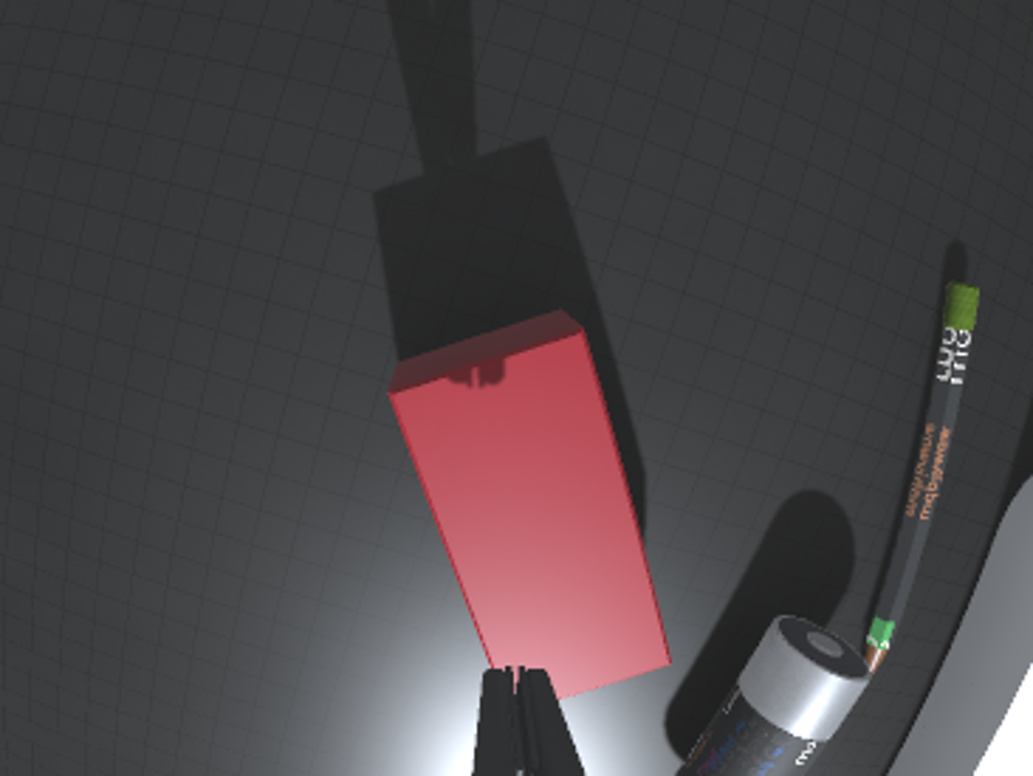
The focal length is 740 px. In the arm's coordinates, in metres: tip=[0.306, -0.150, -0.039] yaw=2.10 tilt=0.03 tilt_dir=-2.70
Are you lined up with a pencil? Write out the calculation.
Pencil: at (927, 467)
Spot straight below the gripper: (500, 586)
Error right in the image ≈ 0.120 m
Error up in the image ≈ 0.018 m
Image right, in the arm's axes = (cos(yaw), sin(yaw)) = (cos(2.10), sin(2.10)) = (-0.505, 0.863)
Image up, in the arm's axes = (-sin(yaw), cos(yaw)) = (-0.863, -0.505)
Move = error right × image right + error up × image up = 0.120 × (-0.505, 0.863) + 0.018 × (-0.863, -0.505) = (-0.076, 0.094) m
New position = tip + move = (0.306, -0.150) + (-0.076, 0.094) = (0.230, -0.056) m
Distance to move = √((-0.076)² + 0.094²) = 0.121 m
Lined up (within 0.02 m)? 0.121 ≥ 0.02, so no
